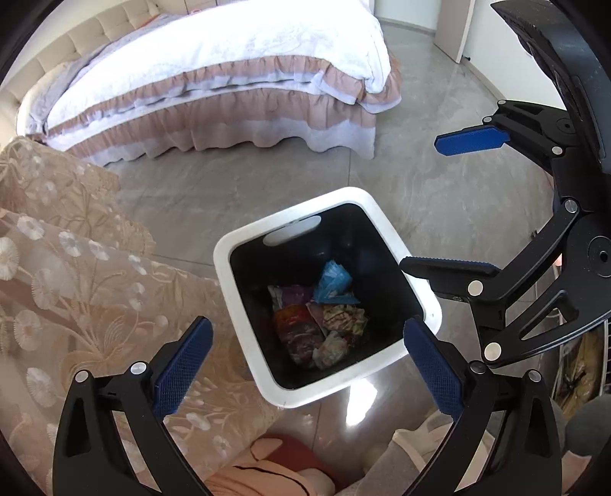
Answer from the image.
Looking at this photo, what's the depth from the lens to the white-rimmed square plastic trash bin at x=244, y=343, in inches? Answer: 8.5 inches.
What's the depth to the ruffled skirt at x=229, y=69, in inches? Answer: 16.3 inches.
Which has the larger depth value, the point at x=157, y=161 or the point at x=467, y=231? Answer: The point at x=157, y=161.
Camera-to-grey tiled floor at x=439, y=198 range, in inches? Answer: 24.4 inches.
